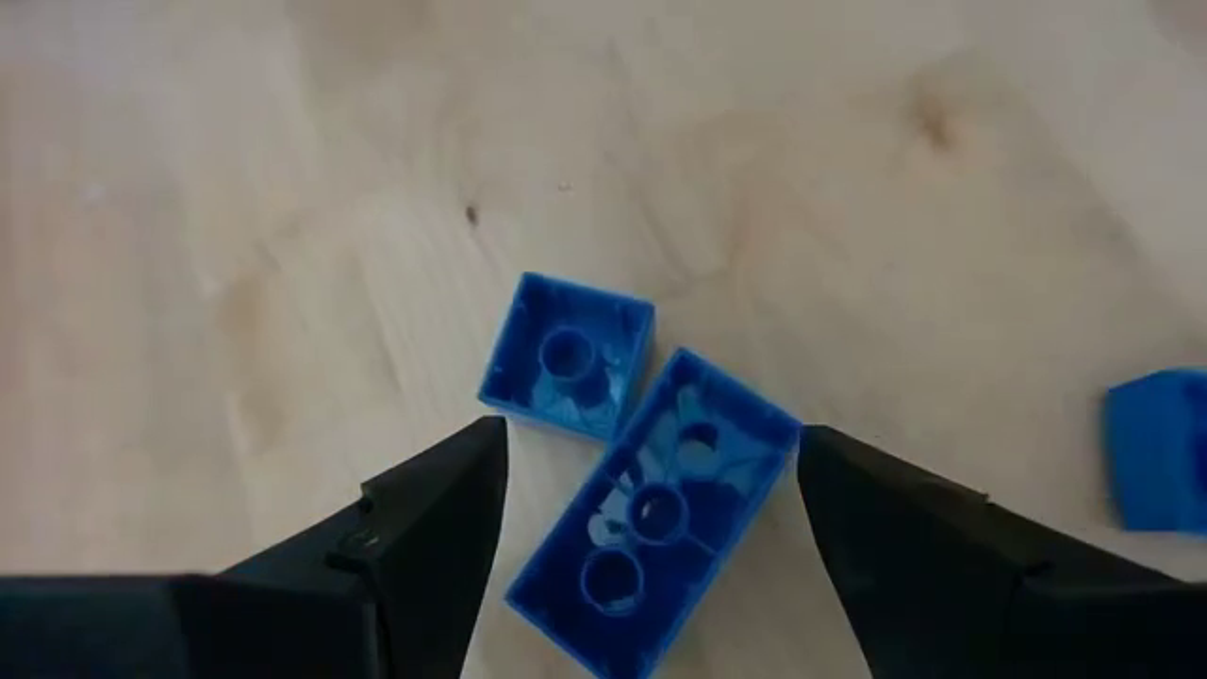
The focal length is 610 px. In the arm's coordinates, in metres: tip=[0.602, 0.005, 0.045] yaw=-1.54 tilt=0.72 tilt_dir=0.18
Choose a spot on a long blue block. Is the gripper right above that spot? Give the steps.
Long blue block: pixel (649, 519)
Going straight down, the gripper lands at: (670, 468)
Error right in the picture ≈ -0.004 m
Error up in the picture ≈ -0.011 m
Picture right, in the arm's axes = (cos(yaw), sin(yaw)) = (cos(-1.54), sin(-1.54)) = (0.031, -1.000)
Picture up, in the arm's axes = (-sin(yaw), cos(yaw)) = (1.000, 0.031)
Move = error right × picture right + error up × picture up = -0.004 × (0.031, -1.000) + (-0.011) × (1.000, 0.031) = (-0.011, 0.004) m
Target = tip + move = (0.602, 0.005) + (-0.011, 0.004) = (0.591, 0.009) m
Length of the move = √((-0.011)² + 0.004²) = 0.012 m
Lined up (within 0.02 m)? 0.012 < 0.02, so yes
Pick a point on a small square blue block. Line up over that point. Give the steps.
Small square blue block: pixel (564, 353)
Going straight down, the gripper lands at: (670, 468)
Error right in the picture ≈ -0.022 m
Error up in the picture ≈ 0.026 m
Picture right, in the arm's axes = (cos(yaw), sin(yaw)) = (cos(-1.54), sin(-1.54)) = (0.031, -1.000)
Picture up, in the arm's axes = (-sin(yaw), cos(yaw)) = (1.000, 0.031)
Move = error right × picture right + error up × picture up = -0.022 × (0.031, -1.000) + 0.026 × (1.000, 0.031) = (0.025, 0.023) m
Target = tip + move = (0.602, 0.005) + (0.025, 0.023) = (0.627, 0.028) m
Length of the move = √(0.025² + 0.023²) = 0.034 m
Lined up already (within 0.02 m)? 0.034 ≥ 0.02, so no
